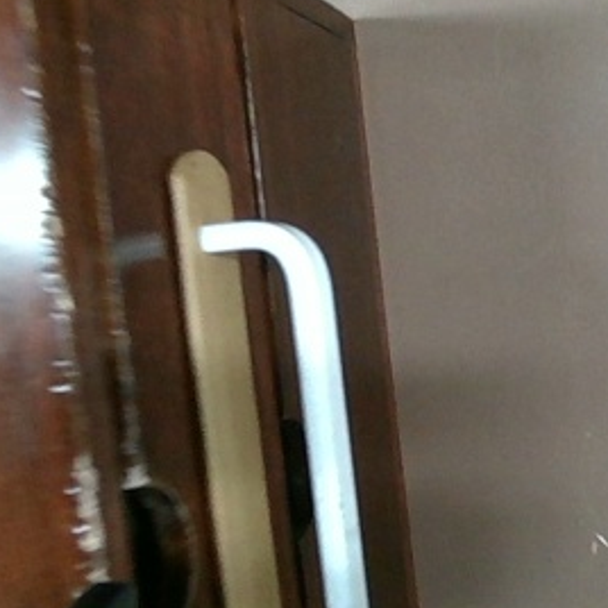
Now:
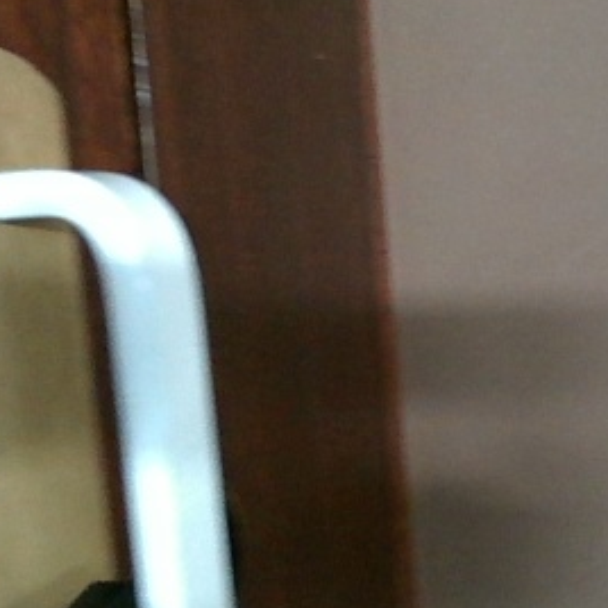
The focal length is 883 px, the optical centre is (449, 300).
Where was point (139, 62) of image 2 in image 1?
[255, 152]
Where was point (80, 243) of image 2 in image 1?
[241, 267]
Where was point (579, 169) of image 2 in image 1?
[519, 212]
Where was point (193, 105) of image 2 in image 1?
[280, 178]
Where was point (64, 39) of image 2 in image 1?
[224, 142]
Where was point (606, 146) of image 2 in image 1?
[538, 196]
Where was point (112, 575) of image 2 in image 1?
[264, 474]
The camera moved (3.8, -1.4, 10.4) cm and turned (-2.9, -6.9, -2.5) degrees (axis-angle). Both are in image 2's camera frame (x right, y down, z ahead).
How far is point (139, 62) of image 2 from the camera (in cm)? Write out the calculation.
Same point in image 1: (255, 152)
Lens distortion: small
Without the rotation = (255, 152) rotated by (2.9, 6.9, 2.5) degrees = (370, 103)
Shift in x = 370 - 139 = 231 px
Pixels from centre = 370 - 449 = -79 px
Depth = (focal length * move right - pixels from centre * move ahead) / shift = (883 * 3.8 - (-79) * 10.4) / 231 = (3355.4 - (-821.6)) / 231 = 4177 / 231 = 18.1 cm
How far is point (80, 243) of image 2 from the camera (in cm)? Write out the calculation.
Same point in image 1: (241, 267)
Lens distortion: small
Without the rotation = (241, 267) rotated by (2.9, 6.9, 2.5) degrees = (353, 217)
Shift in x = 353 - 80 = 273 px
Pixels from centre = 353 - 449 = -96 px
Depth = (focal length * move right - pixels from centre * move ahead) / shift = (883 * 3.8 - (-96) * 10.4) / 273 = (3355.4 - (-998.4)) / 273 = 4353.8 / 273 = 15.9 cm
